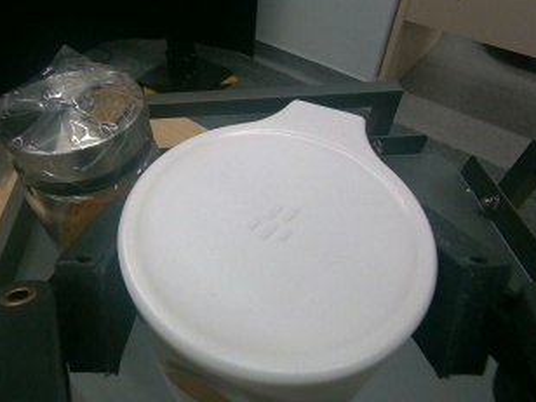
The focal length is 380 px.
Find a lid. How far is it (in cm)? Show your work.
Position in the image: (277, 246)
Edge pixels: (147, 323), (418, 204)
Size in pixels = √((418 - 147)² + (323 - 204)²) = 296 px
Real size ≈ 6.0 cm
Depth = focal length × real size / size in pixels = 380 × 6.0 / 296 = 7.7 cm
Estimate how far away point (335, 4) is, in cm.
142.2
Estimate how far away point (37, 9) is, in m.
1.377
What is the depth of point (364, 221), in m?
0.078
